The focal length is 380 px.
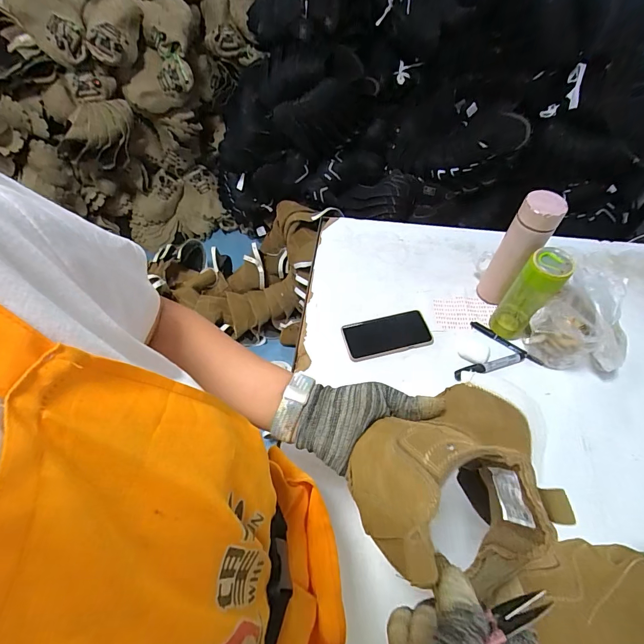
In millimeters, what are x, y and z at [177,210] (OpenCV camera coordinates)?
(-788, -609, 2052)

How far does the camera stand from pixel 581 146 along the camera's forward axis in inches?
59.64

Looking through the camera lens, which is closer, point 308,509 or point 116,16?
point 308,509

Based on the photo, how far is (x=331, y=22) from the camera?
4.940 ft

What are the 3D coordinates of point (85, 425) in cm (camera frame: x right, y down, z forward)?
(-11.3, 4.9, 17.9)

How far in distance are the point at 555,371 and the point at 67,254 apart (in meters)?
0.756

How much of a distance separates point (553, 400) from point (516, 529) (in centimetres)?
48.3

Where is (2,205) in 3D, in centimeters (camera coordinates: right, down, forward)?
(-15.1, -5.5, 17.8)

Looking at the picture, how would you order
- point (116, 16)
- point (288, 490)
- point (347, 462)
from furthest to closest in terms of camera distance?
point (116, 16), point (288, 490), point (347, 462)

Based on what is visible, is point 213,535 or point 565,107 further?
point 565,107

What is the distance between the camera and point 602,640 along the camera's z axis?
386 mm

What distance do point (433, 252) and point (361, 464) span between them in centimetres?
65.5

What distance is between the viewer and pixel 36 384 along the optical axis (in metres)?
0.166

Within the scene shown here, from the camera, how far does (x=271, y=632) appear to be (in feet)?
0.944

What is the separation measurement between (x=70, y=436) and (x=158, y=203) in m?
2.158

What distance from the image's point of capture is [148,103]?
5.724 feet

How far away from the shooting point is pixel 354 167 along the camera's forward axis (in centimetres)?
159.4

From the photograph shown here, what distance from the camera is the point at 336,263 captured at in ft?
2.808

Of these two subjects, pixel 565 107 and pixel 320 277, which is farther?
pixel 565 107

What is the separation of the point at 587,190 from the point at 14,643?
2.015m

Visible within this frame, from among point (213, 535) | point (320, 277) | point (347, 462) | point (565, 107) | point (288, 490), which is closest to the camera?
point (213, 535)

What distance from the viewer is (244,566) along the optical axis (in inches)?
10.14

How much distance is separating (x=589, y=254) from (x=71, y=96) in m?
2.055
